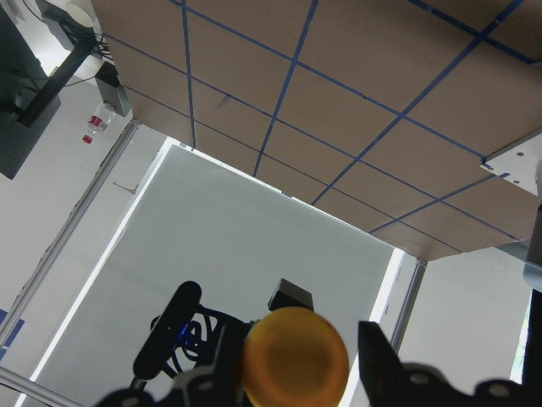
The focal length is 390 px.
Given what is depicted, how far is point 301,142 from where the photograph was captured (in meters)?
1.059

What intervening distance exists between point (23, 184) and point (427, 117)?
2487mm

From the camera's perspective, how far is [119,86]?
1.275m

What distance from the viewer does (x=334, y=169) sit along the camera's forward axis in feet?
3.658

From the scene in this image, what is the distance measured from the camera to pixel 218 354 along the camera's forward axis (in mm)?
131

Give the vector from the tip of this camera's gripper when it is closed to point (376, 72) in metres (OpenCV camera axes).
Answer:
(0.173, -0.291, 0.543)

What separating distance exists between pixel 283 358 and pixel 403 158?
0.848 meters

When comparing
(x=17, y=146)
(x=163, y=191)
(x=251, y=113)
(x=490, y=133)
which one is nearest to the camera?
(x=490, y=133)

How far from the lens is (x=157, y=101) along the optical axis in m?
1.205

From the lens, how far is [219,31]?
78.6 cm

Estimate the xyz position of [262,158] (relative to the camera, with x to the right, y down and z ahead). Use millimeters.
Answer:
(-34, -143, 1268)

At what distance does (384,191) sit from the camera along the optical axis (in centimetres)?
110.8

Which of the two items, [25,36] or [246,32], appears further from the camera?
[25,36]

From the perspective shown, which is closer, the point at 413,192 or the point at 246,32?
the point at 246,32

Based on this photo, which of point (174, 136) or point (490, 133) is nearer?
point (490, 133)

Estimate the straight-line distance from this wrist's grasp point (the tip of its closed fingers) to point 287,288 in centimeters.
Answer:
11.1

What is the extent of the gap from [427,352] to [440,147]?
201.5 centimetres

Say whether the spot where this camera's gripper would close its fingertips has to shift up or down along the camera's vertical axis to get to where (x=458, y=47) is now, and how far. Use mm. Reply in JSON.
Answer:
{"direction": "up", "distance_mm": 290}

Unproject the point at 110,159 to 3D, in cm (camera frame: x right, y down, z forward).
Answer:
(-55.3, -14.9, 134.3)

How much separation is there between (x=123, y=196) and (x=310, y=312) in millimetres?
2477

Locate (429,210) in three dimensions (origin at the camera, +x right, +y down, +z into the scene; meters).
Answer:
(0.438, 0.020, 1.100)

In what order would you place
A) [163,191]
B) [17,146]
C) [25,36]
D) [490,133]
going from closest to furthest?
[490,133] → [17,146] → [25,36] → [163,191]

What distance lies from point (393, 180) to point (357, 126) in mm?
225

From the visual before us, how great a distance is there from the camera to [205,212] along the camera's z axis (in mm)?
2453

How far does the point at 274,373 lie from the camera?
0.454 feet

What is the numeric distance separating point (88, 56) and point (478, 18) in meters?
1.130

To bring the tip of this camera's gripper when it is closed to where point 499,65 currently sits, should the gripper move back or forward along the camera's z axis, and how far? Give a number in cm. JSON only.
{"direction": "forward", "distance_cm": 42.4}
